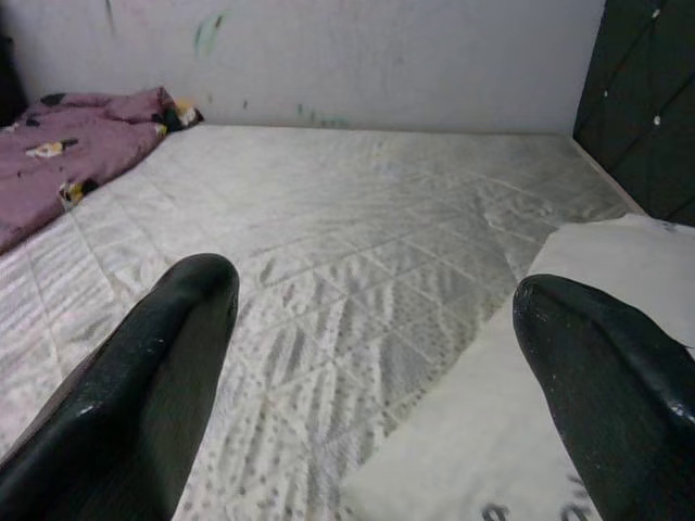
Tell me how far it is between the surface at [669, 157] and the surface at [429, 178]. 467 millimetres.
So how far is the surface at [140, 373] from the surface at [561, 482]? 304 millimetres.
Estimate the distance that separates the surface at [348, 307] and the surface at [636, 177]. 701 millimetres.
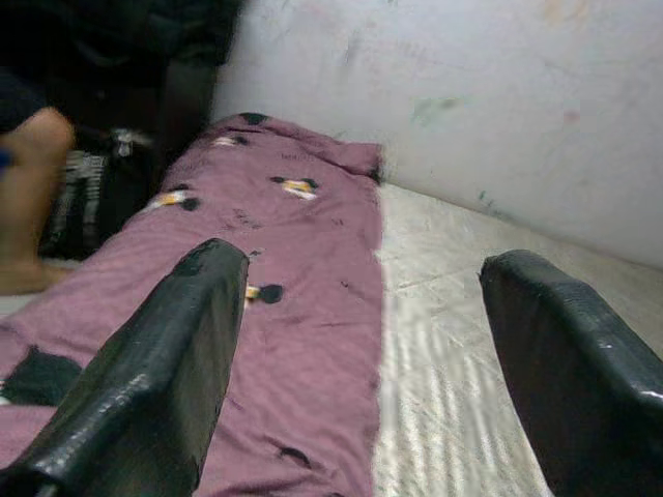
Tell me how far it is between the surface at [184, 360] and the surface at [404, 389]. 611 millimetres.
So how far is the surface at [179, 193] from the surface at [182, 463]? 888 millimetres.
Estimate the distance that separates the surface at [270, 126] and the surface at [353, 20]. 392 millimetres.
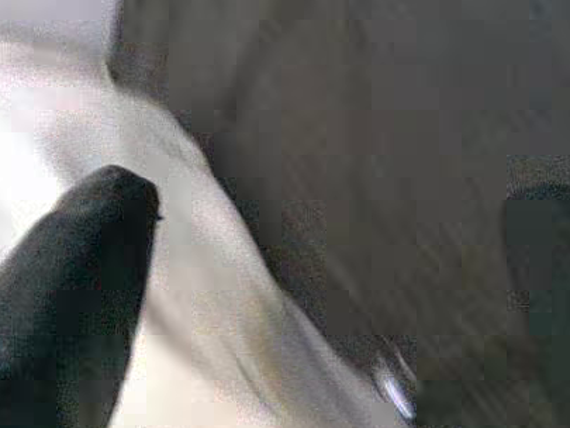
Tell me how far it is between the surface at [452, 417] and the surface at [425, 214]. 65 millimetres.
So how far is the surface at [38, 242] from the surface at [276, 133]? 253 millimetres.
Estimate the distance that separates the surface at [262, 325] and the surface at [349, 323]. 40 millimetres.
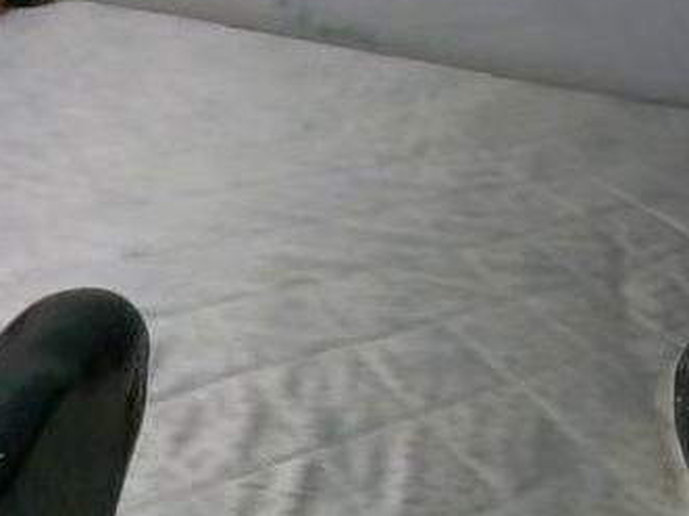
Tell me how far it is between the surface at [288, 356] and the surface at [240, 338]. 44 millimetres.
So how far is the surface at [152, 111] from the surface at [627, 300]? 596 millimetres.
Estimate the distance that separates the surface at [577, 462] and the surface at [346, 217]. 367 millimetres.
